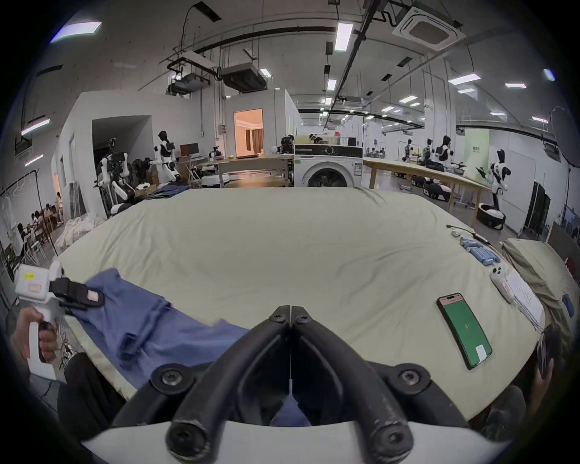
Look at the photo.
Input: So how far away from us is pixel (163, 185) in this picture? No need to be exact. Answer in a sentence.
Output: From where the picture was taken, pixel (163, 185) is about 302 centimetres away.
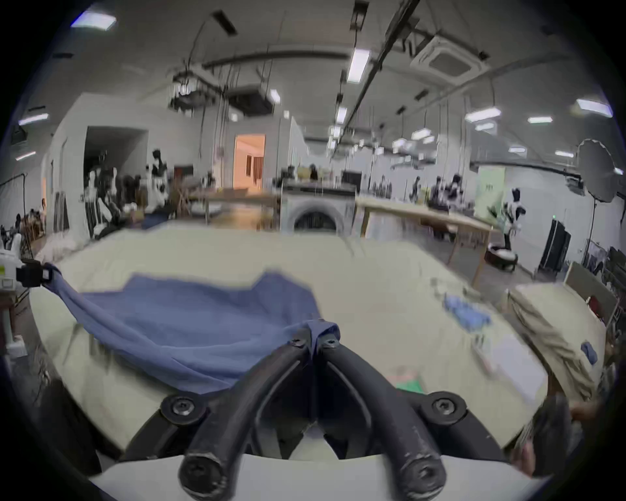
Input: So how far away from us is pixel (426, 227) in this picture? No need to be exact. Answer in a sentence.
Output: From where the picture was taken, pixel (426, 227) is about 453 centimetres away.
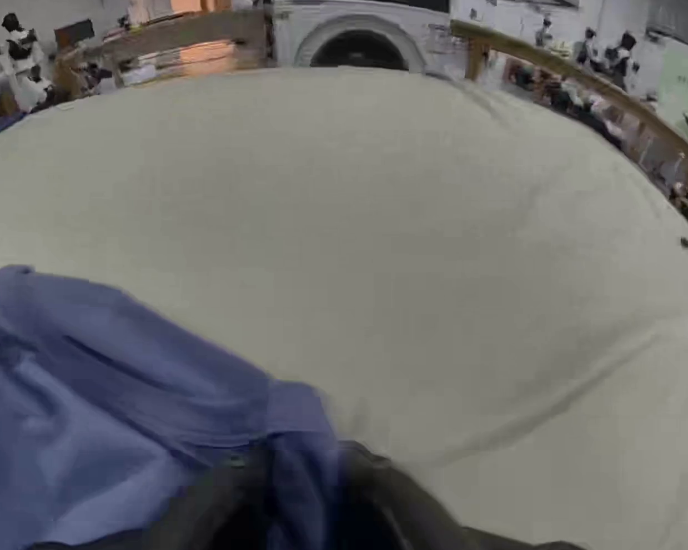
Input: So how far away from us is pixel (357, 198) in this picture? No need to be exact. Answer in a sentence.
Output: From where the picture was taken, pixel (357, 198) is about 22 centimetres away.
